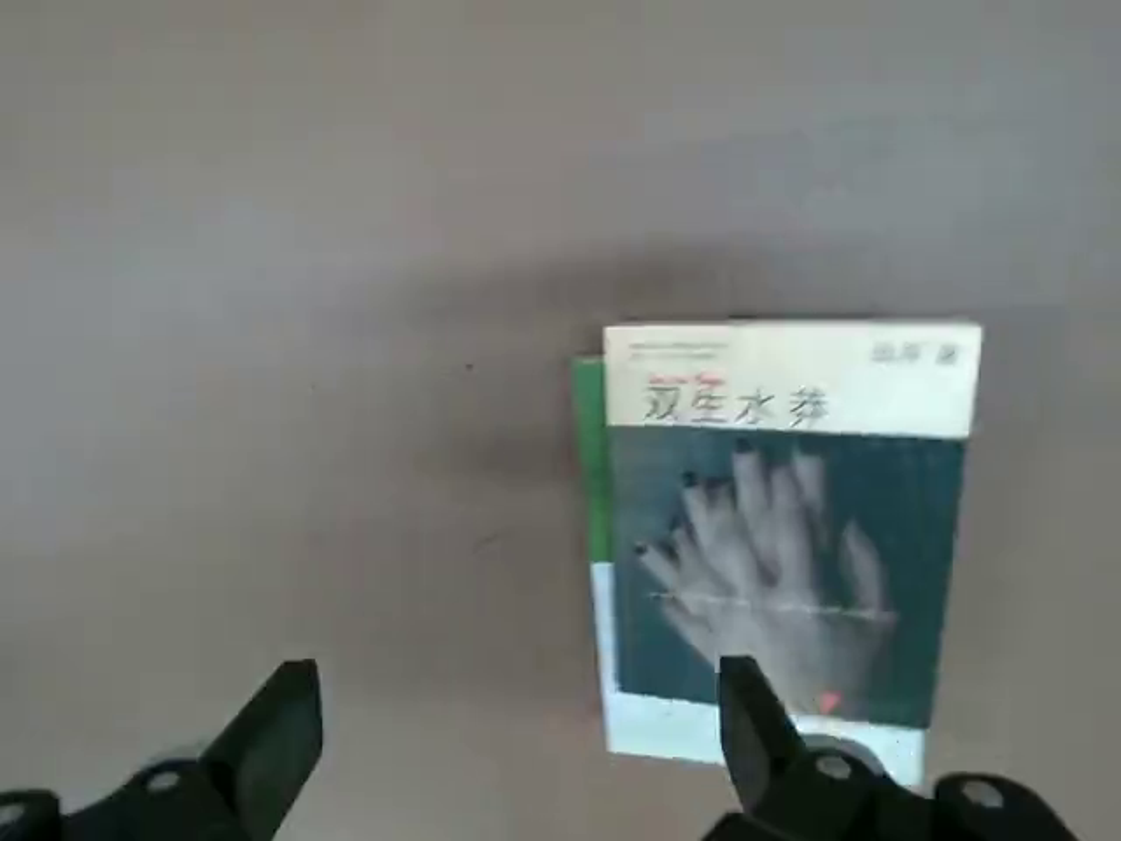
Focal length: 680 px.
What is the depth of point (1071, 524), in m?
0.36
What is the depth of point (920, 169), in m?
0.33
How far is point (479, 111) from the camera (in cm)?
37.2
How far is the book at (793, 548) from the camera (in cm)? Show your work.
Physical size ≈ 16.6 cm
Endpoints: (610, 543), (952, 554)
Size in pixels = √((952 − 610)² + (554 − 543)²) = 342 px
Distance = focal length × physical size / size in pixels = 680 × 16.6 / 342 = 33.0 cm
